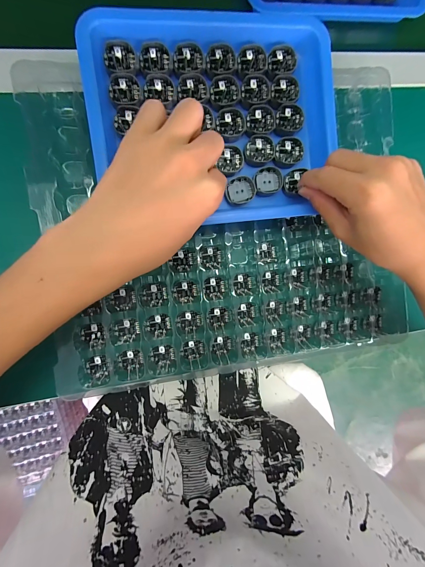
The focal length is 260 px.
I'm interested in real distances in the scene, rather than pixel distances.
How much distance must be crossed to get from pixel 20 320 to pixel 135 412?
7.67 inches

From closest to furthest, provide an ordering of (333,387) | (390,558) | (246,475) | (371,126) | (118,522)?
(390,558) < (118,522) < (246,475) < (371,126) < (333,387)

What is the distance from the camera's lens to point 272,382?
0.369m

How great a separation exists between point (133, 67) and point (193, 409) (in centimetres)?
36.7

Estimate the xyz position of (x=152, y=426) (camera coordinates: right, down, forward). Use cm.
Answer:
(-7.0, 16.5, 29.8)

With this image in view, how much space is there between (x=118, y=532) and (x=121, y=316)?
171mm

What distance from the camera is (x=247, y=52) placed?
23.8 cm

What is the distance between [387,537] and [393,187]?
10.06 inches

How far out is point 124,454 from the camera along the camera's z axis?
25.6 cm

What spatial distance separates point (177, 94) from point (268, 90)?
8.6cm

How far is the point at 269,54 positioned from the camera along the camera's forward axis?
241 mm

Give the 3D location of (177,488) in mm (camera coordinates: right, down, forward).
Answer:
(-34, 198, 249)

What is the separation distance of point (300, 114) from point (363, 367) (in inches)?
49.96

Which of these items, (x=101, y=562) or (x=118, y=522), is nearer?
(x=101, y=562)

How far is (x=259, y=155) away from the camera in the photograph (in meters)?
0.248

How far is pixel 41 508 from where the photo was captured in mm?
187

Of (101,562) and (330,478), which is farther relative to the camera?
(330,478)

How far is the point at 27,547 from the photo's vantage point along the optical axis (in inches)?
6.60

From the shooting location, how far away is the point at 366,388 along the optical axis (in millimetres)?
1222

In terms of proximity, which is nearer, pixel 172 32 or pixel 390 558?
pixel 390 558

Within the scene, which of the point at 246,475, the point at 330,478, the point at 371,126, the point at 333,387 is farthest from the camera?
the point at 333,387

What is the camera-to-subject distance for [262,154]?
0.248 m

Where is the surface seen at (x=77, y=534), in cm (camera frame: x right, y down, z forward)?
(-9.8, 18.1, 18.5)
